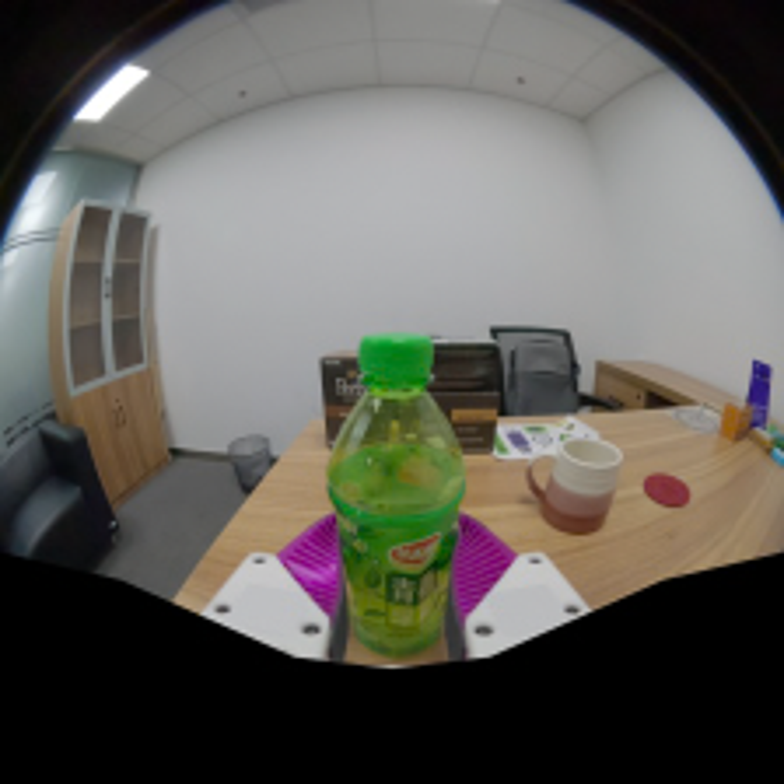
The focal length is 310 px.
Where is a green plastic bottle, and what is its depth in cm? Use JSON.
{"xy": [397, 474], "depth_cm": 9.1}
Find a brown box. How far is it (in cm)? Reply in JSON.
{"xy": [470, 411], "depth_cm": 42.8}
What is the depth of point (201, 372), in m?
1.717
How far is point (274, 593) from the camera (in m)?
0.071
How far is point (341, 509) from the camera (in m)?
0.098
